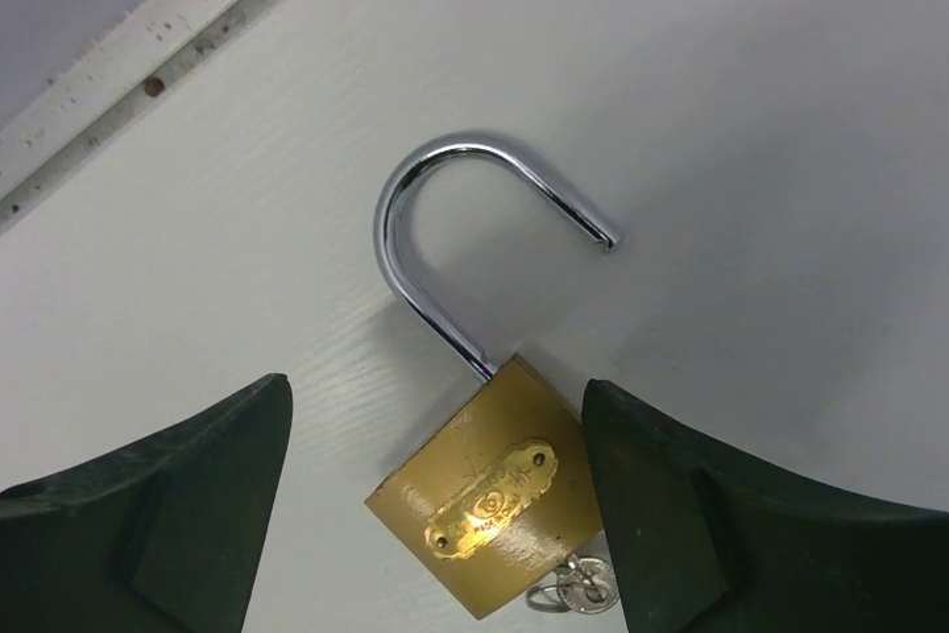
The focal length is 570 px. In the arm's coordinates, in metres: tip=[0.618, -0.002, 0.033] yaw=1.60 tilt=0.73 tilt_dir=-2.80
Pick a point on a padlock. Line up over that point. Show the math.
Padlock: at (487, 504)
Going straight down, the gripper lands at: (454, 366)
Offset right in the image ~ 0.014 m
Offset up in the image ~ -0.032 m
Image right, in the arm's axes = (cos(yaw), sin(yaw)) = (cos(1.60), sin(1.60)) = (-0.029, 1.000)
Image up, in the arm's axes = (-sin(yaw), cos(yaw)) = (-1.000, -0.029)
Move = offset right * image right + offset up * image up = 0.014 * (-0.029, 1.000) + (-0.032) * (-1.000, -0.029) = (0.032, 0.015) m
New position = tip + move = (0.618, -0.002) + (0.032, 0.015) = (0.650, 0.013) m
Length of the move = sqrt(0.032**2 + 0.015**2) = 0.035 m
Lined up already (within 0.02 m)? 0.035 >= 0.02, so no
